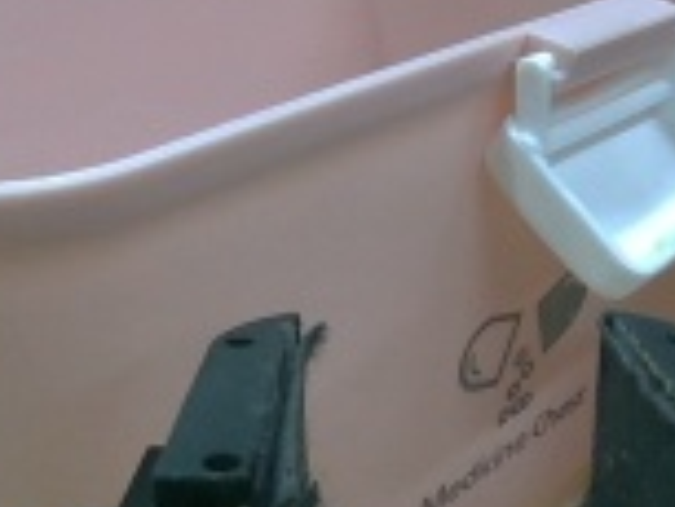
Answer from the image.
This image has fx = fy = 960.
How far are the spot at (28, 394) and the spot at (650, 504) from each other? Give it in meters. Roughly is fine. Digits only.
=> 0.07
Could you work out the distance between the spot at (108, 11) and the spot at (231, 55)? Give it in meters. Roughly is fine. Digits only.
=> 0.05
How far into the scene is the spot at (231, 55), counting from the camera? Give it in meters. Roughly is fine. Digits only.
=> 0.31
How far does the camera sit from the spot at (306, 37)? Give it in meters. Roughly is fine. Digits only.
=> 0.33
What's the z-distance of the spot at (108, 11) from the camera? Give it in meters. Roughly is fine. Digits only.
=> 0.27
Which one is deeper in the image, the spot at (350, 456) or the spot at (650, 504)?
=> spot at (350, 456)
